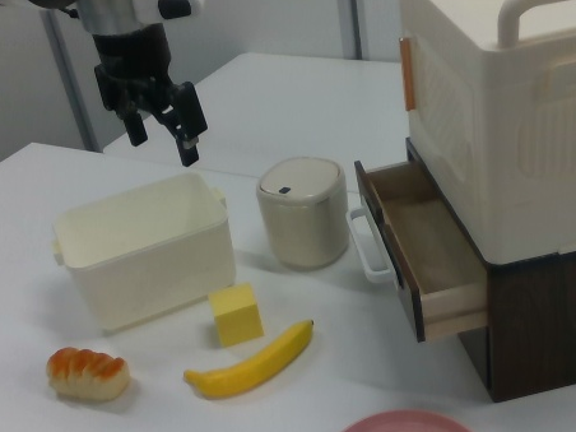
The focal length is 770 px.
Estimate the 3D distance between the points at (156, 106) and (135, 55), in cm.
6.6
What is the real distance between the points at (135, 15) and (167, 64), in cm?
7.3
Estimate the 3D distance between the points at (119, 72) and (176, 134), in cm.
9.1
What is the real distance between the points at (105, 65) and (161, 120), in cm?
8.2
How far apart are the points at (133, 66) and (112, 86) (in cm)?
10.3
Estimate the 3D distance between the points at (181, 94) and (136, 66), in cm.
5.4
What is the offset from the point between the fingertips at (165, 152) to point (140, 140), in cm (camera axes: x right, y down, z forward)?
-3.4, -1.6, 2.1
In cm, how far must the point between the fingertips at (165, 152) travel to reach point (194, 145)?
6.1
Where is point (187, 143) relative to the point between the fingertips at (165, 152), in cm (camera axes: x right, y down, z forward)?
3.7, -0.5, -5.3
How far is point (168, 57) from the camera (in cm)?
84.6
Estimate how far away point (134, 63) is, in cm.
81.7
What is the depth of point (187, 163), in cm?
89.5
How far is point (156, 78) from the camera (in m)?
0.836
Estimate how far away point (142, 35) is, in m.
0.811
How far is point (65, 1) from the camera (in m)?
0.705
